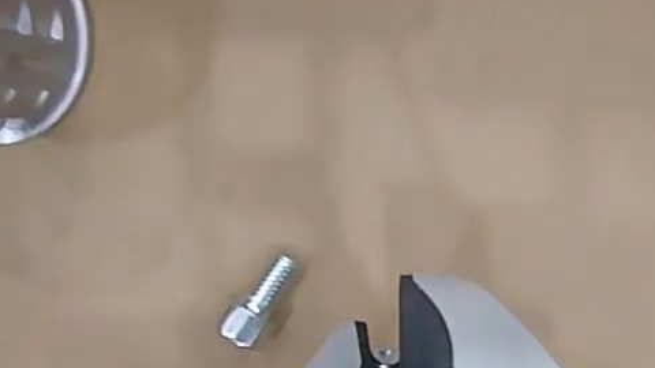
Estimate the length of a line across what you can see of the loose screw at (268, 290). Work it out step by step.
Physical size: about 2.4 cm
Endpoints: (230, 344), (292, 258)
Size in pixels = sqrt((292 - 230)^2 + (344 - 258)^2) = 106 px
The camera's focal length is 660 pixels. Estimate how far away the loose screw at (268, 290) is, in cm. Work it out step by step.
Depth = focal length * physical size / size in pixels = 660 * 2.4 / 106 = 14.9 cm
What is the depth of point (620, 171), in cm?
14.7
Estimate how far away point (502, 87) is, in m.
0.14
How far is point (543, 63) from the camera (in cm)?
14.0
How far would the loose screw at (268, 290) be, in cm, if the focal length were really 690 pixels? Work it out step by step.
Depth = focal length * physical size / size in pixels = 690 * 2.4 / 106 = 15.6 cm
